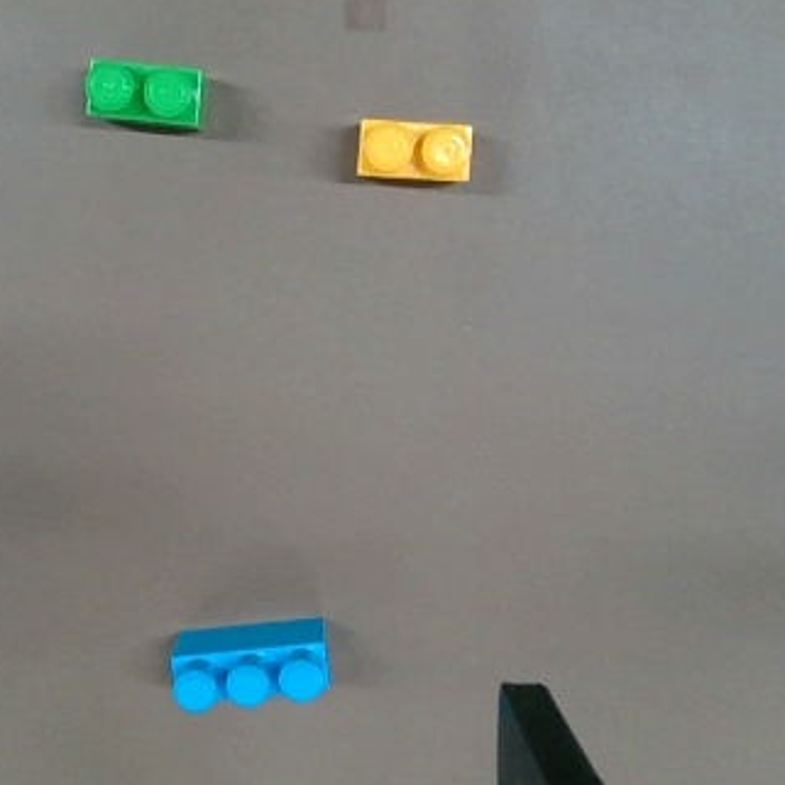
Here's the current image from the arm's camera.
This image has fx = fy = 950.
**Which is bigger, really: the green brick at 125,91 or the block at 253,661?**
the block

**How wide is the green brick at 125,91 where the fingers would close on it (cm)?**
3.2 centimetres

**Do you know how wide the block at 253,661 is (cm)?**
5.2 centimetres

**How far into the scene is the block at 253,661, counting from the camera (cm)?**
57.1 centimetres

